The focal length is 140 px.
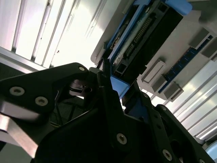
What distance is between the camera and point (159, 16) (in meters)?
0.10

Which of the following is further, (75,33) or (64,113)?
(64,113)

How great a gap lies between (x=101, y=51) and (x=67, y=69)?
0.16m

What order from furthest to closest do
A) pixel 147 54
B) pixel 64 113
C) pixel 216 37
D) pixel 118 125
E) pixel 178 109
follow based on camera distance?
pixel 64 113, pixel 178 109, pixel 216 37, pixel 147 54, pixel 118 125

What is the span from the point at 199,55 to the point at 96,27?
209mm

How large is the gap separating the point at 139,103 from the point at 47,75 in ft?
0.24

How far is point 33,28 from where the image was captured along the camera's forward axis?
251 millimetres

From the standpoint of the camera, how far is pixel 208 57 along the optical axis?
0.24 metres

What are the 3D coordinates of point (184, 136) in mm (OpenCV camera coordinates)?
(54, 39, 93)

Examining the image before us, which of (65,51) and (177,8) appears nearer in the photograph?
(177,8)

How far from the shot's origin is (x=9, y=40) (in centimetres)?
26.3

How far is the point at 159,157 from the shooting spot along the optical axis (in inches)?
2.52

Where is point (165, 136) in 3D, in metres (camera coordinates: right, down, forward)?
(0.034, 0.033, 0.079)

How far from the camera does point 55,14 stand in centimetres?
23.9

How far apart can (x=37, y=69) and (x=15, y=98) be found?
262mm

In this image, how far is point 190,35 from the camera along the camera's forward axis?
24.5 centimetres

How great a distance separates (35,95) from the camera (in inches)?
2.61
